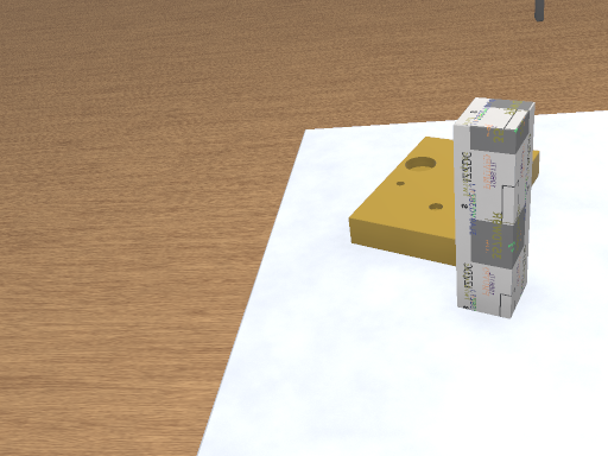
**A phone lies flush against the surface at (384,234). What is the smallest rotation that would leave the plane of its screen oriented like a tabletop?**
90°

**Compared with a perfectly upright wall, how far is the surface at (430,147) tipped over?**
90°

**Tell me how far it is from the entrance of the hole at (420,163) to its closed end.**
1.3cm

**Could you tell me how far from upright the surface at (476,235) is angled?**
0°

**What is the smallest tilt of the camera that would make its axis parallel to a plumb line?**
58°

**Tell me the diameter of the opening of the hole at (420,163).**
3.6cm

